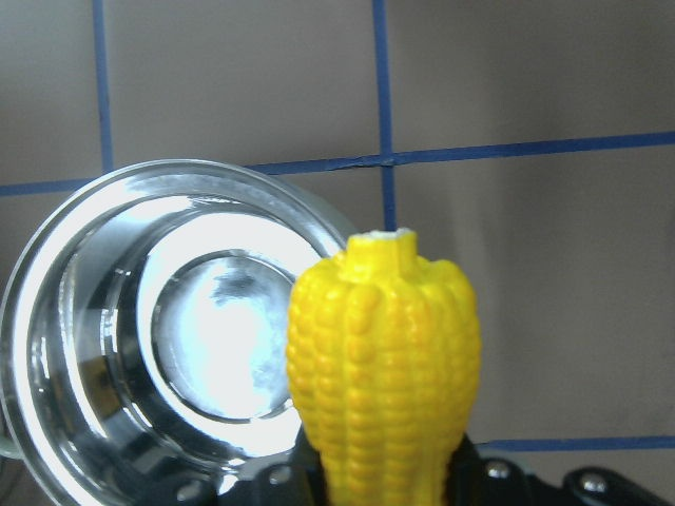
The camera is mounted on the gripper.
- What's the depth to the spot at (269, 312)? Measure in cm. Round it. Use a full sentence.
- The spot at (269, 312) sits 37 cm from the camera.
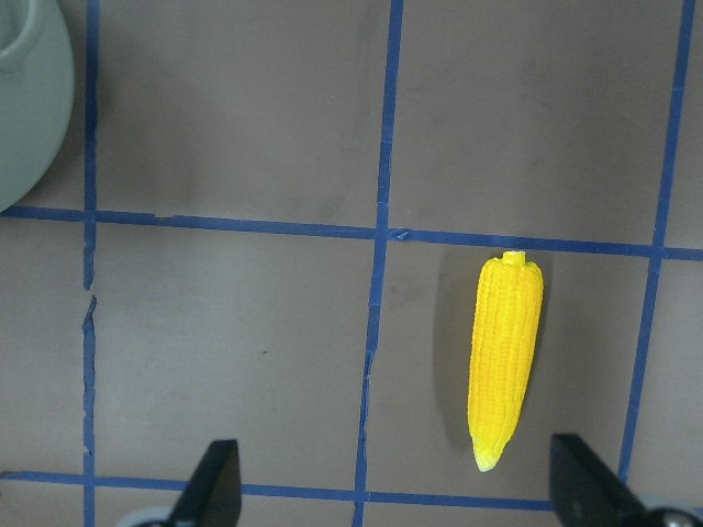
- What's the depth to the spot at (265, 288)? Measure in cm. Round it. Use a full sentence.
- The spot at (265, 288) sits 43 cm from the camera.
